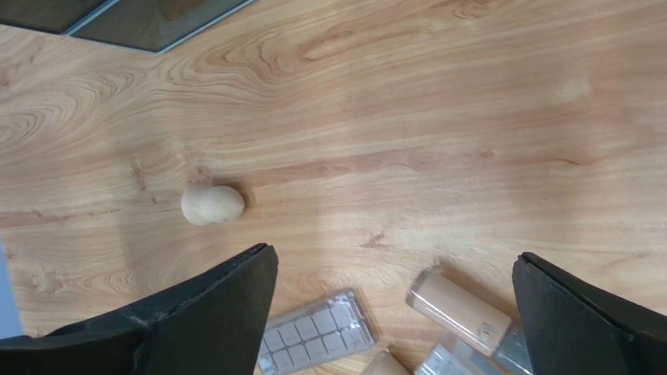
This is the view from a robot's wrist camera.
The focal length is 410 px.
> If you swept your gaze across the photo from one side edge to the other, which edge, left or right, should you start from to reach the tubes @ <462, 313> as early as possible?
Options: right | left
right
> Which of the gripper's sides, right or left, faces away from the palette from the wrist camera's view?
Options: right | left
right
